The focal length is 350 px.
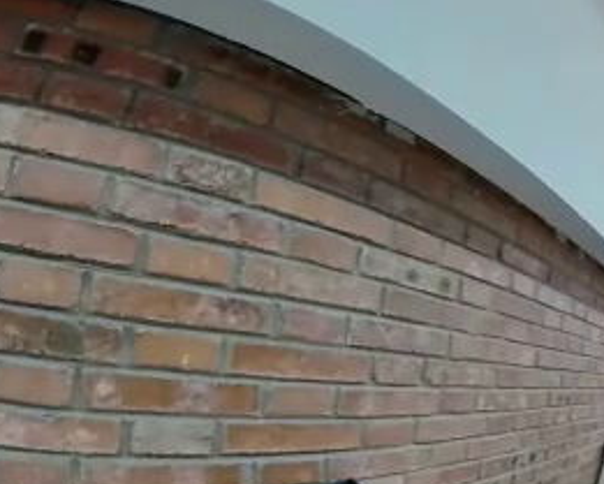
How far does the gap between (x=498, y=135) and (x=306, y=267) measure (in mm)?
389

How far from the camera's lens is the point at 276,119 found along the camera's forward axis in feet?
1.778

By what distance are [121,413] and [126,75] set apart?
434 millimetres

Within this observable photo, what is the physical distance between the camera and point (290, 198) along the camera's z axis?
53.8cm

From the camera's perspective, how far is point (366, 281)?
574 millimetres

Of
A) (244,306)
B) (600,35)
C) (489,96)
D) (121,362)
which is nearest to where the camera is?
(121,362)

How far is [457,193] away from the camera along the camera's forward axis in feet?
2.229

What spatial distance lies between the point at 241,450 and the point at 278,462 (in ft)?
0.212

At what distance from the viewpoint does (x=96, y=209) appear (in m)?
0.436

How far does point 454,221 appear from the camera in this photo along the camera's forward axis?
2.202 ft

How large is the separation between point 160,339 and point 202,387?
86 mm

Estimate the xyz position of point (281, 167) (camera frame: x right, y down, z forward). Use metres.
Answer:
(-0.032, -0.109, 0.537)

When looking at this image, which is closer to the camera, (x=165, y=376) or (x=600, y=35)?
(x=165, y=376)

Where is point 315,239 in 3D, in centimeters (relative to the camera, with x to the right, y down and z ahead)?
(2.1, -0.4, 54.6)

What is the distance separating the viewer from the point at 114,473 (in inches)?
15.37

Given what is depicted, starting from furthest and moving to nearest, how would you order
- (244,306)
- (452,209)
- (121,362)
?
(452,209) → (244,306) → (121,362)

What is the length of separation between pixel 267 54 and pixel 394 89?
18.2 centimetres

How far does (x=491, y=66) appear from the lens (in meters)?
0.549

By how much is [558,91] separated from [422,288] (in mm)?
560

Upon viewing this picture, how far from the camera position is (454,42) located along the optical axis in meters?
0.513

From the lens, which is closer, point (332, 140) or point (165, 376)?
point (165, 376)

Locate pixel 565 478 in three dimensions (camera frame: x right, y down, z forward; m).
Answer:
(0.939, 0.836, 0.829)
